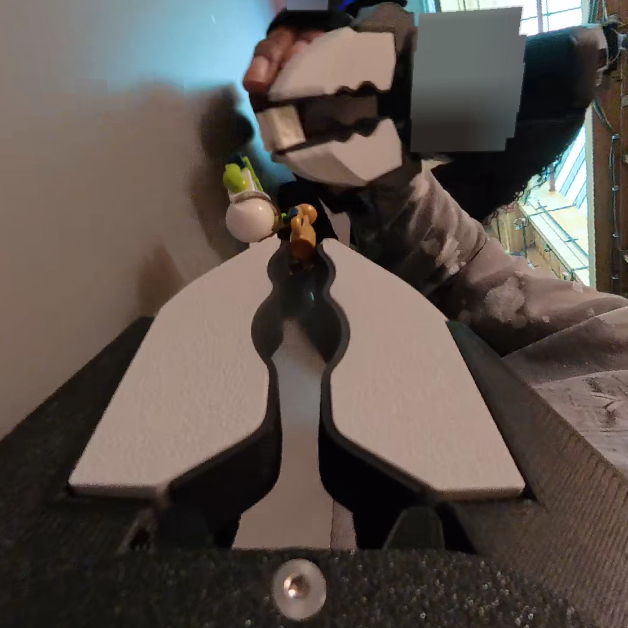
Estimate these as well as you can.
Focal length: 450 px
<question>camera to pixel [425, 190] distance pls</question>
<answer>The distance between the lens and pixel [425, 190] is 38.3 centimeters.</answer>
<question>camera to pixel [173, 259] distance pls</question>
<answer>The distance between the lens and pixel [173, 259] is 17.0 centimeters.</answer>
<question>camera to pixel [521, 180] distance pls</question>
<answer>The distance between the lens and pixel [521, 180] is 79.3 centimeters.</answer>
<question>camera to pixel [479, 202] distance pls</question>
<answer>The distance between the lens and pixel [479, 202] is 92.3 centimeters.</answer>
